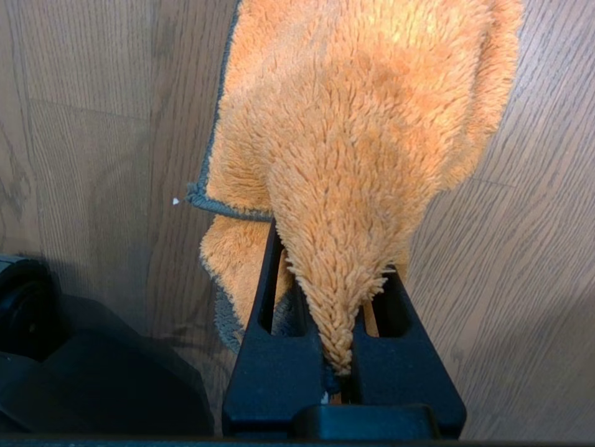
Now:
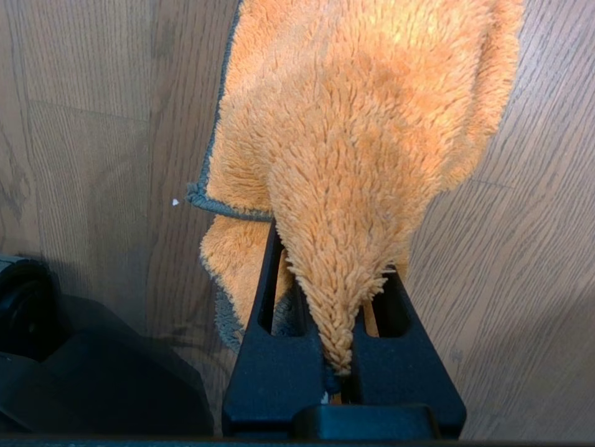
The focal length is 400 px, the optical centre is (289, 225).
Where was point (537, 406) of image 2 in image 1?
[538, 406]
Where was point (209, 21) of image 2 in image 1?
[209, 20]
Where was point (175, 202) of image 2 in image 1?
[175, 201]
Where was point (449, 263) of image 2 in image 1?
[449, 262]
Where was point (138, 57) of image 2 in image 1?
[138, 55]
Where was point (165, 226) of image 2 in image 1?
[166, 225]
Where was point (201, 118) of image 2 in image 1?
[201, 117]
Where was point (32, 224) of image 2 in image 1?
[32, 223]
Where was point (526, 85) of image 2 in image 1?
[527, 84]
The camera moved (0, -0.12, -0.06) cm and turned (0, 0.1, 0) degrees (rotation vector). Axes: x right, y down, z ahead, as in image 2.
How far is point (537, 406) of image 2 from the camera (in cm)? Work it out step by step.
Match in image 1: (538, 406)
Lens distortion: small
Corrected for the turn = (538, 406) rotated by (0, -0.1, 0) degrees = (537, 406)
Disparity in x = 537 − 537 = 0 px, too small to triangulate
Depth ≈ 49.9 cm
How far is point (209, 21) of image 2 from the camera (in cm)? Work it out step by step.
Match in image 1: (209, 20)
Lens distortion: small
Corrected for the turn = (209, 20) rotated by (0, -0.1, 0) degrees = (208, 20)
Disparity in x = 208 − 209 = -1 px, too small to triangulate
Depth ≈ 35.2 cm
